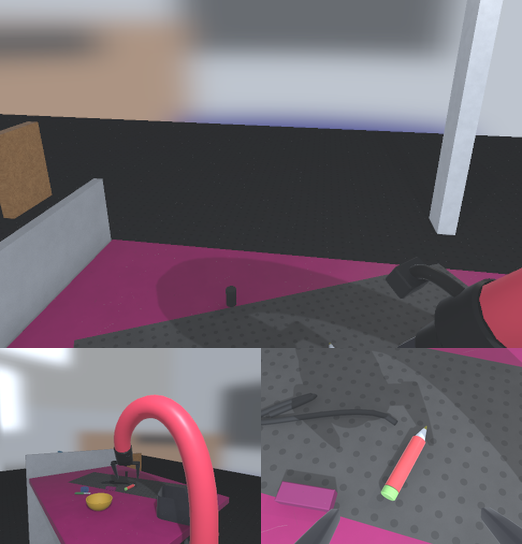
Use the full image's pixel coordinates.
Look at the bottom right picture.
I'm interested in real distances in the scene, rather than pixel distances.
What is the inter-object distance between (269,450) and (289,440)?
2.3 centimetres

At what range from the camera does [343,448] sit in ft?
0.788

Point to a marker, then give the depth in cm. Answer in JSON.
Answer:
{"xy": [404, 466], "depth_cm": 21.5}

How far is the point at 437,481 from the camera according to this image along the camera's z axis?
0.736ft

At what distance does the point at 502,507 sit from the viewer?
21.3 centimetres

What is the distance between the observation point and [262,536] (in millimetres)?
198

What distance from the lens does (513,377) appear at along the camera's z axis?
11.55 inches

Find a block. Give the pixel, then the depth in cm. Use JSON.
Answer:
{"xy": [306, 496], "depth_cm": 20.1}

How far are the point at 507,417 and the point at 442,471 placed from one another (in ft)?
0.355

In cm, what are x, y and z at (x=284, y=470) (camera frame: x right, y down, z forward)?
(-10.9, 2.5, 22.7)

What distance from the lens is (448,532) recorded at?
0.663 feet

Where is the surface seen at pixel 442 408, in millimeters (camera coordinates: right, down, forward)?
(61, -44, 267)

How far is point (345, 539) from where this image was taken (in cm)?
19.8

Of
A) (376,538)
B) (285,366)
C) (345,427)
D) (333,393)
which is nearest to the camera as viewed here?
(376,538)

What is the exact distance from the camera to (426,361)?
30.5 centimetres

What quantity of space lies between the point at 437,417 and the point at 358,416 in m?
0.092

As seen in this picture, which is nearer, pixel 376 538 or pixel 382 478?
pixel 376 538

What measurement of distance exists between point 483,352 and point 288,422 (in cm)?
27.6

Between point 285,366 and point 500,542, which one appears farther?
point 285,366
